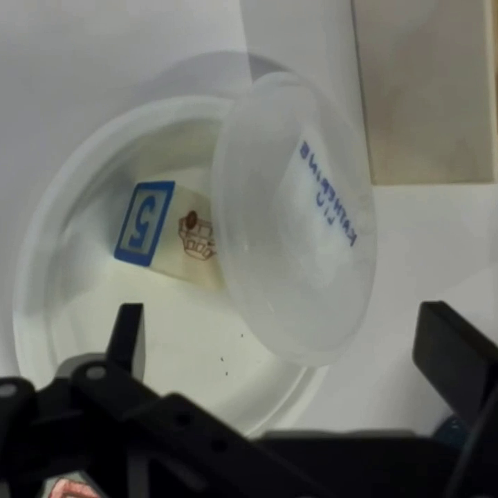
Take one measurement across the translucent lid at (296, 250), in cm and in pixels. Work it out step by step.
True span ≈ 12.1 cm
Edges: (280, 72), (307, 365)
Apparent span = √((307 - 280)² + (365 - 72)²) = 294 px
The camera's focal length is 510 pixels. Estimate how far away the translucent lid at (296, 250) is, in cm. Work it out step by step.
Depth = focal length × true span / apparent span = 510 × 12.1 / 294 = 21.0 cm
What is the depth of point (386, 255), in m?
0.271
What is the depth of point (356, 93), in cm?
24.8
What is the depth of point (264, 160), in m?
0.193
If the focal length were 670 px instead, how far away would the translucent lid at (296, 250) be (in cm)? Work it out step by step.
Depth = focal length × true span / apparent span = 670 × 12.1 / 294 = 27.6 cm
